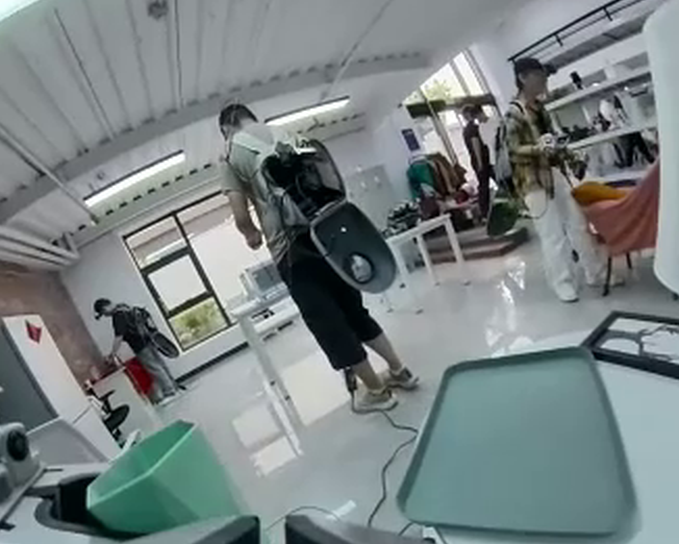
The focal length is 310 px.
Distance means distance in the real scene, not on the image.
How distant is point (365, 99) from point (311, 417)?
15.050ft

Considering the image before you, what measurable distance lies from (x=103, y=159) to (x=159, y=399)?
2.95 meters

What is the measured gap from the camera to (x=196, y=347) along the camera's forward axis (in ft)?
13.69

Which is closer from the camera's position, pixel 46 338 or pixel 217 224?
pixel 46 338

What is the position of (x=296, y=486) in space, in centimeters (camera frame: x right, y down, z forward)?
(-17.0, 101.5, 126.4)

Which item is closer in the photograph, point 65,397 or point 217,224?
point 65,397

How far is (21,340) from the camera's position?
1.33 metres

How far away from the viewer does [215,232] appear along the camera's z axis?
14.683 ft

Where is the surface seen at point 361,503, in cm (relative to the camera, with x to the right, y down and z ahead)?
(12.8, 89.7, 104.2)

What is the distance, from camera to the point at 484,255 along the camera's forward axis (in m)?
4.20

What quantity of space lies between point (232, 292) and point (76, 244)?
8.036 feet

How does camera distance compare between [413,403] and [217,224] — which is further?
[217,224]

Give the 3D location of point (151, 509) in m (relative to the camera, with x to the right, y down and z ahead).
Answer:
(-0.074, 0.094, 0.087)

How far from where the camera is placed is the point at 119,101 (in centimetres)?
226.8

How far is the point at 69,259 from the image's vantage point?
3.49 meters

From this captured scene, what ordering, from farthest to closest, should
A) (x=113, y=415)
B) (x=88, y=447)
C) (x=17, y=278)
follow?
(x=17, y=278)
(x=113, y=415)
(x=88, y=447)

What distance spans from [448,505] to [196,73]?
3.39 m

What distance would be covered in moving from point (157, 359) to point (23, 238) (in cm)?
215.0

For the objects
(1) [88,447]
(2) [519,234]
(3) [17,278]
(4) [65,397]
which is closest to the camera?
(1) [88,447]

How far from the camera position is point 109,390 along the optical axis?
259.4 centimetres

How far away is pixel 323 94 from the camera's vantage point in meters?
4.07

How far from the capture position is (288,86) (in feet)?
11.35

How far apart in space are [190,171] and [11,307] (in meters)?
3.01
